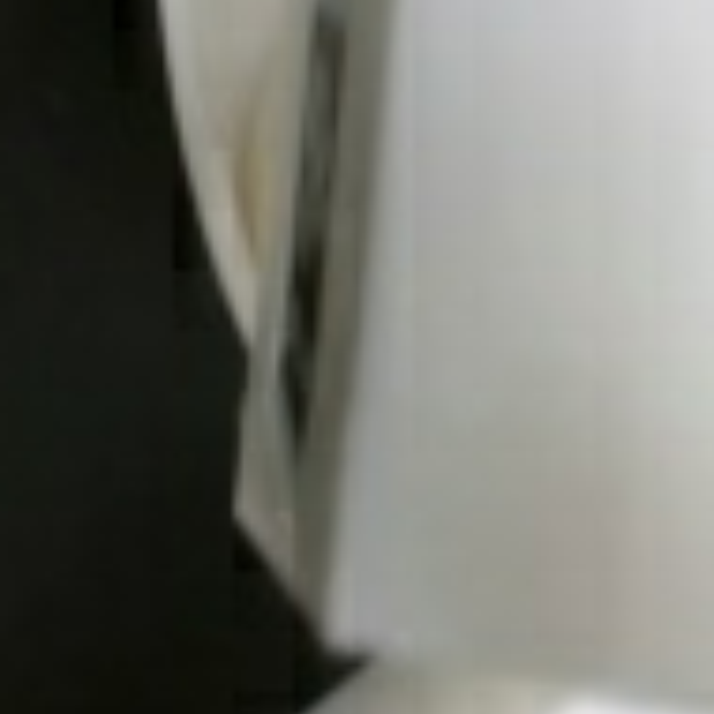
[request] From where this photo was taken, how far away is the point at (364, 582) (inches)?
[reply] 3.1 inches
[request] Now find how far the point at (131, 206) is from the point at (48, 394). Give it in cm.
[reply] 2.1 centimeters
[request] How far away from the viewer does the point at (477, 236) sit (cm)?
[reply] 7.6 centimeters
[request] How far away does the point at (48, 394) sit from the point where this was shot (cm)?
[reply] 17.7 centimeters
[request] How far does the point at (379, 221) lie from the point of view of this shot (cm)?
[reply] 7.5 centimeters
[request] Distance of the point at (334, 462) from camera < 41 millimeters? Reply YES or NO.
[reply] NO
